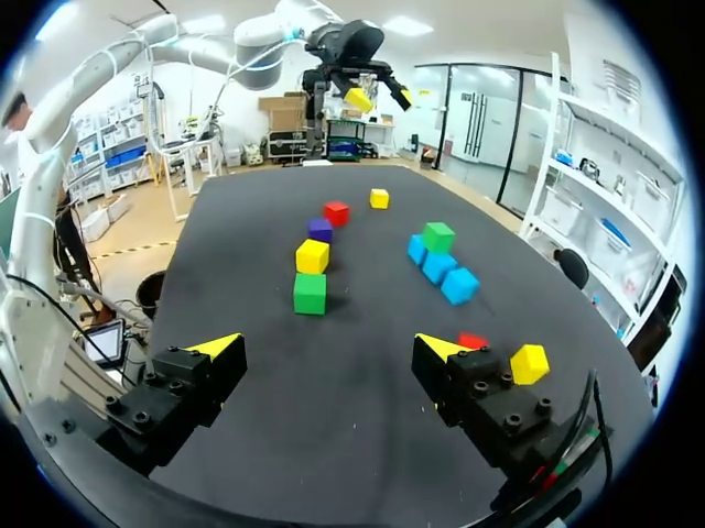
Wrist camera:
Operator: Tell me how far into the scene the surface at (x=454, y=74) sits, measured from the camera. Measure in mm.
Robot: It's about 2891 mm away.
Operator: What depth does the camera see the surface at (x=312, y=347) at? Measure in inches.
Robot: Depth: 7.7 in.
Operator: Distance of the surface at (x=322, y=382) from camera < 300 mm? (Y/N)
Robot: Y
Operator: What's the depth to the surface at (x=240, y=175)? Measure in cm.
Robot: Its depth is about 59.2 cm.
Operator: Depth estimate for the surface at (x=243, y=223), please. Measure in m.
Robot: It's 0.369 m away.
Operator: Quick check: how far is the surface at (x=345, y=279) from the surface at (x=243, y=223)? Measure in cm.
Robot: The distance is about 20.9 cm.
